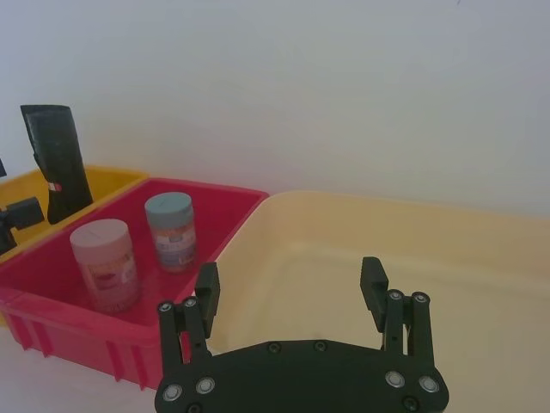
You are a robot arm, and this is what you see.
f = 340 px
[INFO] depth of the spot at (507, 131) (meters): 0.343
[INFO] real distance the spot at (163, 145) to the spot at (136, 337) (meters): 0.322
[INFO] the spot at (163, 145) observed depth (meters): 0.475
